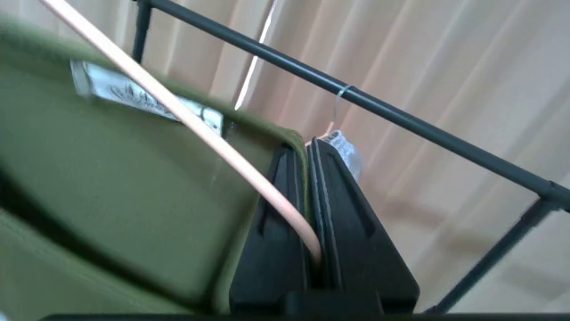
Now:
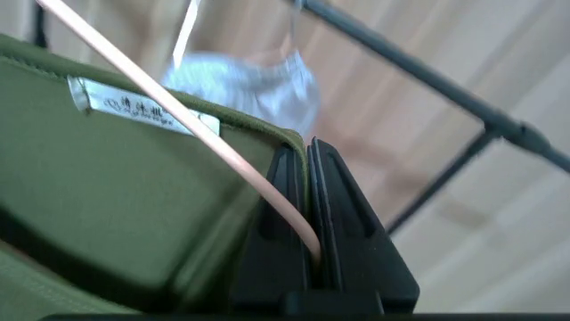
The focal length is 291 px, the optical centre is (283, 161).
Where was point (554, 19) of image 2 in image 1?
out of view
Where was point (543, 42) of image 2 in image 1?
out of view
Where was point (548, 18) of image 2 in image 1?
out of view
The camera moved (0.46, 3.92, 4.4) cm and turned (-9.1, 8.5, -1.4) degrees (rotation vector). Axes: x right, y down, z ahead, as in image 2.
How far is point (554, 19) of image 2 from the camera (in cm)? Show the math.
Match in image 1: out of view, so can't triangulate
Estimated depth ≈ 50.3 cm
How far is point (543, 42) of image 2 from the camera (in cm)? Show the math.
Match in image 1: out of view, so can't triangulate
Estimated depth ≈ 52.6 cm
